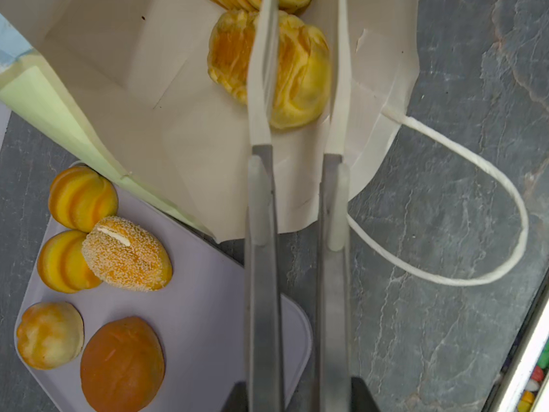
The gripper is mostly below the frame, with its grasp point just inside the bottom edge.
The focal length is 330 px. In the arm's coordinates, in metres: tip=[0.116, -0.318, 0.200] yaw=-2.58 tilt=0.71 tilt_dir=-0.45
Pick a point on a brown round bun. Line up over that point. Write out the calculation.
Brown round bun: pixel (122, 369)
Going straight down, the gripper lands at: (386, 307)
Gap right in the image: about -0.250 m
Gap up in the image: about -0.066 m
Image right, in the arm's axes = (cos(yaw), sin(yaw)) = (cos(-2.58), sin(-2.58)) = (-0.846, -0.533)
Image up, in the arm's axes = (-sin(yaw), cos(yaw)) = (0.533, -0.846)
Move = gap right * image right + gap up * image up = -0.250 * (-0.846, -0.533) + (-0.066) * (0.533, -0.846) = (0.176, 0.189) m
New position = tip + move = (0.116, -0.318) + (0.176, 0.189) = (0.292, -0.129) m
Length of the move = sqrt(0.176^2 + 0.189^2) = 0.258 m
Lined up before moving (within 0.02 m)? 0.258 >= 0.02, so no
